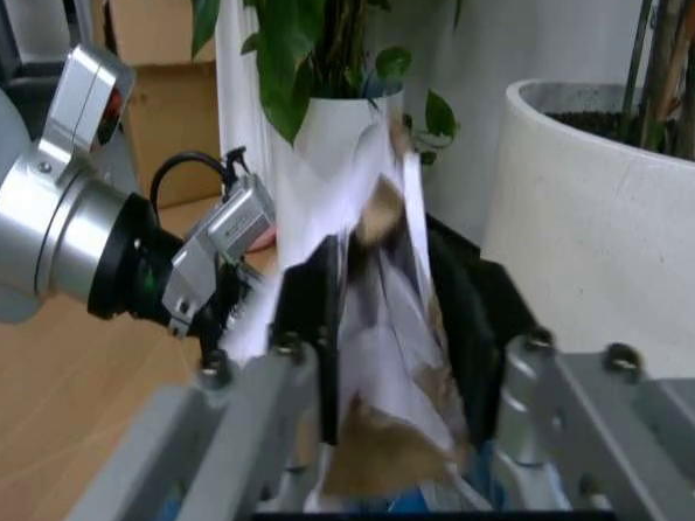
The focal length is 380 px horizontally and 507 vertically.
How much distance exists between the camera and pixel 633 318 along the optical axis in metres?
0.368

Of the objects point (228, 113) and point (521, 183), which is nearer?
point (521, 183)

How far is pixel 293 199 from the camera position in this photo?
1018 mm

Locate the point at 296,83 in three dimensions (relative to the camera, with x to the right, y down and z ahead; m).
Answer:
(-0.103, -0.267, 0.758)

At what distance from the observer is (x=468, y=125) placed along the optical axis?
114.7cm

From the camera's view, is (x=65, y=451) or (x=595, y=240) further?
(x=65, y=451)

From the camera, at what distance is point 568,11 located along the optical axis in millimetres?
859

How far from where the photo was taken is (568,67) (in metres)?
0.878

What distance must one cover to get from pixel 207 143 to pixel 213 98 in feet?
0.419

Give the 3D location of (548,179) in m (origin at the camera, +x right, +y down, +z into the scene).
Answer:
(0.218, -0.066, 0.409)

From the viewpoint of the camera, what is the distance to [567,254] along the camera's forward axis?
1.314 ft

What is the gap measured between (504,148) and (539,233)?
0.112 meters

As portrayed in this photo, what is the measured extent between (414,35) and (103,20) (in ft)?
3.489

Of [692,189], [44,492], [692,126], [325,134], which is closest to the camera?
[692,189]

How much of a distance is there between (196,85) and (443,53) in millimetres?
870

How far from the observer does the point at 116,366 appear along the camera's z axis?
88.3 cm

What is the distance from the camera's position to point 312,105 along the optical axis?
0.881 metres
